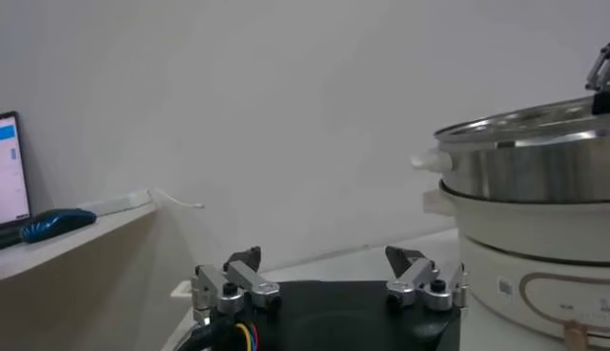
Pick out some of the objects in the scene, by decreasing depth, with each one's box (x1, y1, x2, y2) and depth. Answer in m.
- laptop: [0, 112, 30, 248]; 0.631 m
- white power strip: [78, 189, 152, 217]; 0.612 m
- blue computer mouse: [20, 209, 96, 243]; 0.445 m
- white electric steamer pot: [412, 97, 610, 348]; 0.299 m

